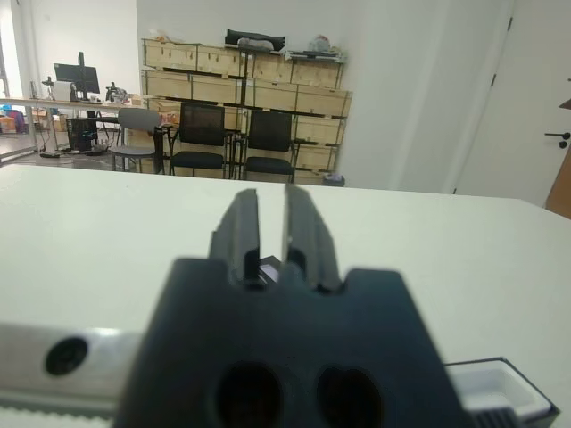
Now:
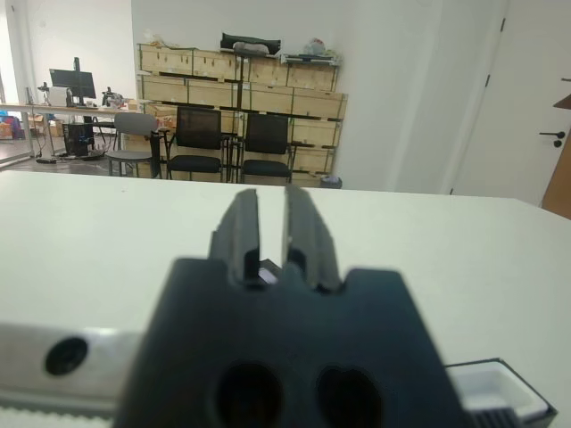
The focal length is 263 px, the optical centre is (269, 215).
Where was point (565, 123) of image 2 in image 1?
[569, 124]
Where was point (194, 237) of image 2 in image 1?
[195, 234]
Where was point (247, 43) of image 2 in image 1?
[252, 39]
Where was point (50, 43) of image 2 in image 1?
[54, 37]
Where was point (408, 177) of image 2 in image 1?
[411, 176]
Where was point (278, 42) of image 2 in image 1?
[283, 38]
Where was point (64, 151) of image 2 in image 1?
[68, 145]
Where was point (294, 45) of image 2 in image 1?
[299, 41]
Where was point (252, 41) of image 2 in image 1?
[257, 37]
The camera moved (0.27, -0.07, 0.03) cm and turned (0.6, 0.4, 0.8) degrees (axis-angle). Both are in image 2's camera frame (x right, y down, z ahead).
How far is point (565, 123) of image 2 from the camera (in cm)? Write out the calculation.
Same point in image 1: (569, 124)
Lens distortion: too large to triangulate
Depth by eye ≈ 175.3 cm
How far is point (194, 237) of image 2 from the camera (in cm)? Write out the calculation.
Same point in image 1: (195, 234)
Lens distortion: small
Without the rotation = (195, 234) rotated by (-0.6, -0.4, -0.8) degrees = (193, 238)
Shift in x = 193 - 194 = -1 px, too small to triangulate
Depth by eye ≈ 38.2 cm
